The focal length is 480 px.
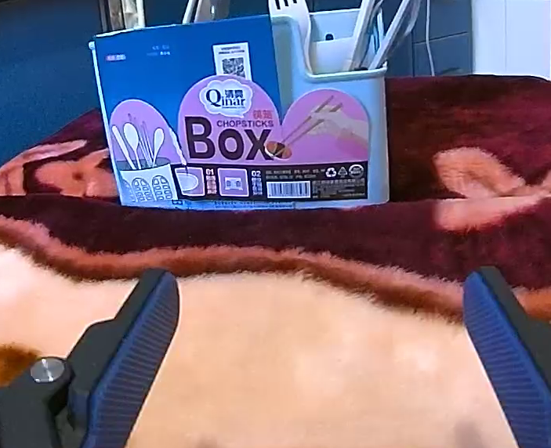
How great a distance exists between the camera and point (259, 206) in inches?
11.67

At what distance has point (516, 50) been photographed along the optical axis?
135.2 cm

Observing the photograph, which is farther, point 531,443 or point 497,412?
point 497,412

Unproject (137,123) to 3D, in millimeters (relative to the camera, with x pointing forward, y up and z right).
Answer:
(289, 61, -88)

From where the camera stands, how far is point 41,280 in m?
0.245

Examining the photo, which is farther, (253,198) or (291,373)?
(253,198)

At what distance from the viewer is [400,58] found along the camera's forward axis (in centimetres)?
119.0

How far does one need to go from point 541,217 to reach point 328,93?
0.138 metres

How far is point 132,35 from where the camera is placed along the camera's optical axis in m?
0.262

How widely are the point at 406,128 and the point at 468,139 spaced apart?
6.1 centimetres

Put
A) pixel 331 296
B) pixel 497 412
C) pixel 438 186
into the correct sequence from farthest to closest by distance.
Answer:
pixel 438 186 → pixel 331 296 → pixel 497 412

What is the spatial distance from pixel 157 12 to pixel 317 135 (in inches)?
23.00

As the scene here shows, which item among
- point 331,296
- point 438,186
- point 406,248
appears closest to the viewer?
point 331,296

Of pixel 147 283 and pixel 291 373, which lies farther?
pixel 291 373

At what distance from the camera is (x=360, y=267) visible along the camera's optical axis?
22.4 centimetres

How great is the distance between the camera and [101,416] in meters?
0.075

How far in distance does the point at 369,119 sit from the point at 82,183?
250mm

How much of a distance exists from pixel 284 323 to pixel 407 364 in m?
0.055

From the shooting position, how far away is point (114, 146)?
30.5 cm

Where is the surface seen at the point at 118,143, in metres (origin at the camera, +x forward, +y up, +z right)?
(0.302, 0.050, -0.104)

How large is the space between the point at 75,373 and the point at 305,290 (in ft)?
0.469

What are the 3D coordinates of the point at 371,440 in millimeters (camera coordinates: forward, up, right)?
(140, -70, 29)

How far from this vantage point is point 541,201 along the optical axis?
9.74 inches
